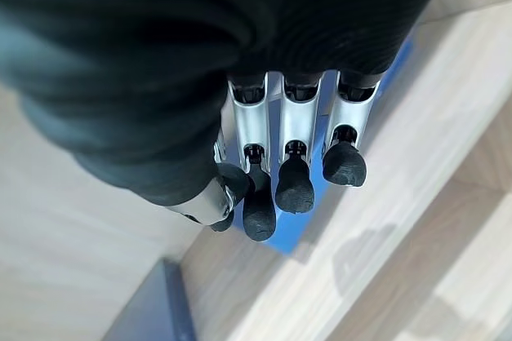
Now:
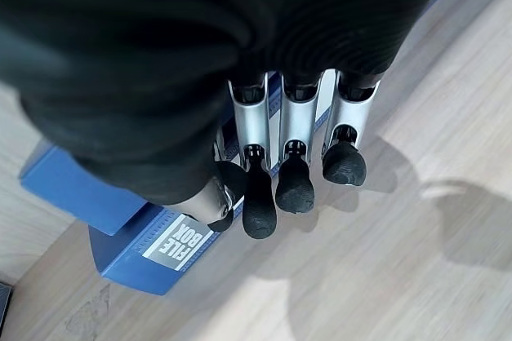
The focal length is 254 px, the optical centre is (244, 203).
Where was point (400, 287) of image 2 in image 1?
[351, 230]
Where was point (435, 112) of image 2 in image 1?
[376, 143]
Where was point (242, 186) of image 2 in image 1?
on the gripper
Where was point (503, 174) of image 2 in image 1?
[397, 175]
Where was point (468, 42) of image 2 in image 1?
[398, 97]
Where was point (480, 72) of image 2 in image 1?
[400, 118]
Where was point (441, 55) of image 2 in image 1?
[383, 106]
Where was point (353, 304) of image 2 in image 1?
[333, 240]
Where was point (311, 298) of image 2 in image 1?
[316, 241]
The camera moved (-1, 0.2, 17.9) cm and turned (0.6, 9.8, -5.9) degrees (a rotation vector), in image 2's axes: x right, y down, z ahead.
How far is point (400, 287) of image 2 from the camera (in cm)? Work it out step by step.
In image 1: (351, 230)
Lens distortion: small
With the camera's turn undone = (351, 230) rotated by (-0.6, -9.8, 5.9) degrees = (300, 239)
Shift in x = 300 - 400 = -100 px
Pixels from centre = 300 - 244 = 56 px
Depth = (focal length × move right - pixels from centre × move ahead) / shift = (254 × (-1) - 56 × 17.9) / (-100) = (-254 - 1002.4) / (-100) = -1256.4 / (-100) = 12.6 cm
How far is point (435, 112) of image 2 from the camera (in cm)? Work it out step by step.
In image 1: (376, 143)
Lens distortion: small
With the camera's turn undone = (376, 143) rotated by (-0.6, -9.8, 5.9) degrees = (330, 161)
Shift in x = 330 - 435 = -105 px
Pixels from centre = 330 - 244 = 86 px
Depth = (focal length × move right - pixels from centre × move ahead) / shift = (254 × (-1) - 86 × 17.9) / (-105) = (-254 - 1539.4) / (-105) = -1793.4 / (-105) = 17.1 cm
